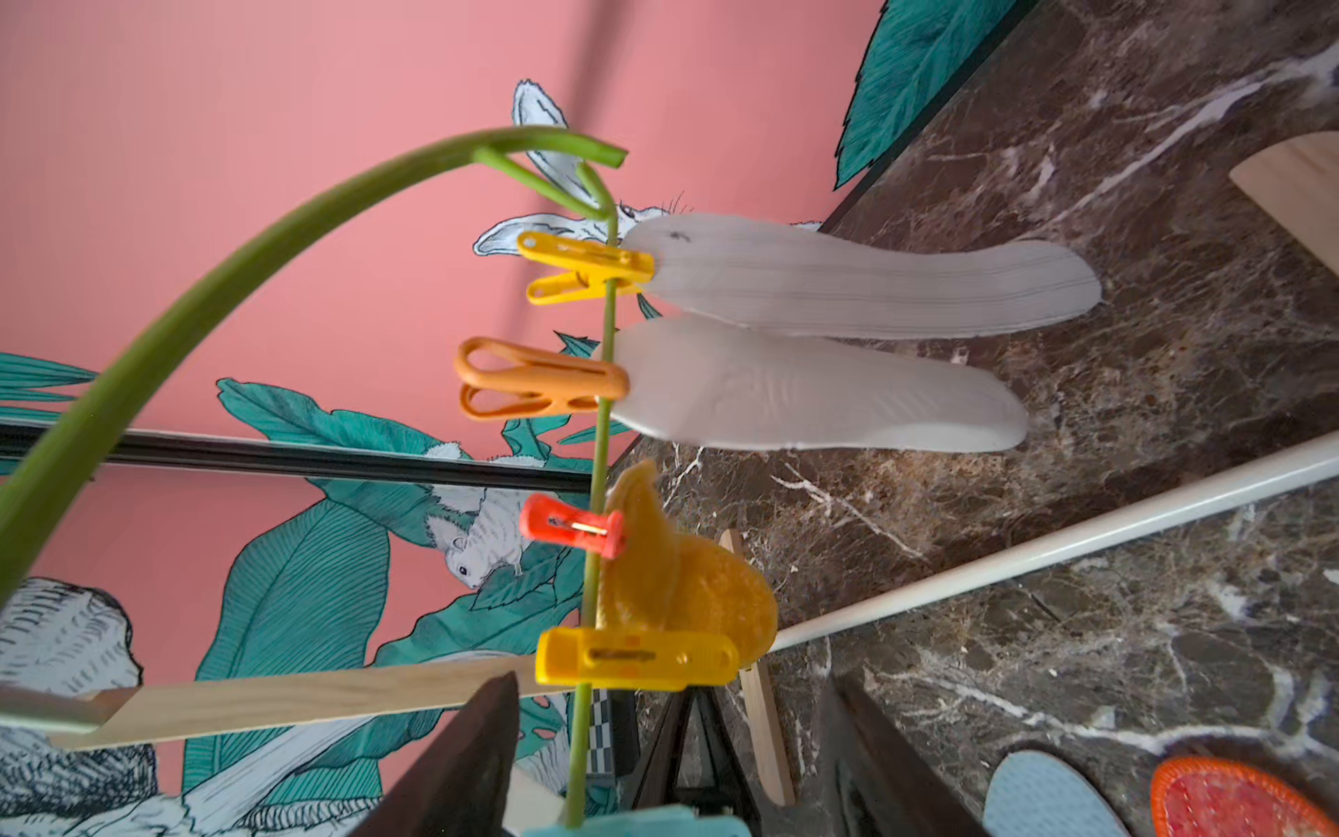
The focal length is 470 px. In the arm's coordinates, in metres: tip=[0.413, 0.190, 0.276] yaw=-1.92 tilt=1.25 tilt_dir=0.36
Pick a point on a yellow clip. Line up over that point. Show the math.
Yellow clip: at (662, 660)
Where the gripper would land: (1193, 654)
Gap right in the picture ≈ -0.023 m
Gap up in the picture ≈ 0.003 m
Picture right, in the arm's axes = (cos(yaw), sin(yaw)) = (cos(-1.92), sin(-1.92)) = (-0.342, -0.940)
Picture up, in the arm's axes = (-sin(yaw), cos(yaw)) = (0.940, -0.342)
Move = gap right · picture right + gap up · picture up = -0.023 · (-0.342, -0.940) + 0.003 · (0.940, -0.342) = (0.011, 0.021) m
Goal = tip + move = (0.413, 0.190) + (0.011, 0.021) = (0.424, 0.211) m
Distance to move = √(0.011² + 0.021²) = 0.024 m
Lined up before moving (within 0.02 m)? 0.024 ≥ 0.02, so no
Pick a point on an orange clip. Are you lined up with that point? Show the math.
Orange clip: at (551, 396)
Where the gripper would land: (1193, 654)
Gap right in the picture ≈ -0.042 m
Gap up in the picture ≈ 0.074 m
Picture right, in the arm's axes = (cos(yaw), sin(yaw)) = (cos(-1.92), sin(-1.92)) = (-0.342, -0.940)
Picture up, in the arm's axes = (-sin(yaw), cos(yaw)) = (0.940, -0.342)
Move = gap right · picture right + gap up · picture up = -0.042 · (-0.342, -0.940) + 0.074 · (0.940, -0.342) = (0.084, 0.014) m
Goal = tip + move = (0.413, 0.190) + (0.084, 0.014) = (0.497, 0.204) m
Distance to move = √(0.084² + 0.014²) = 0.085 m
Lined up (within 0.02 m)? 0.085 ≥ 0.02, so no
